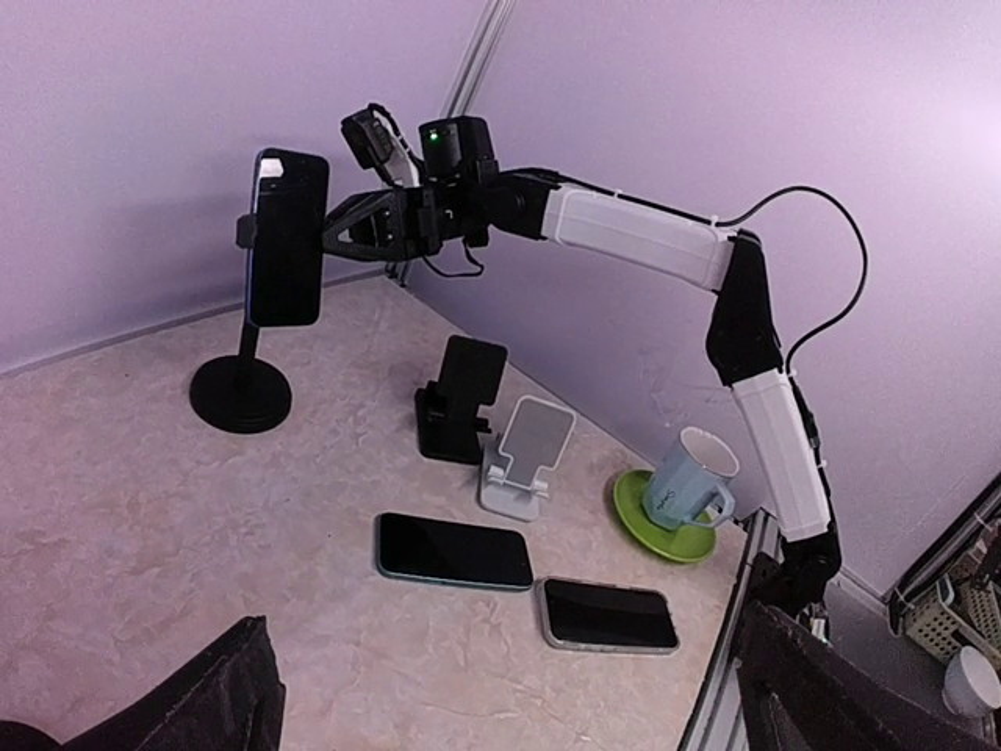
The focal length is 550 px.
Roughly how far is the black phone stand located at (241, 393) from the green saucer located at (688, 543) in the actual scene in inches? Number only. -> 21.3
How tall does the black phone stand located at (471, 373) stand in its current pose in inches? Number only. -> 4.4
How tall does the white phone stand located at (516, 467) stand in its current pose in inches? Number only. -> 4.1
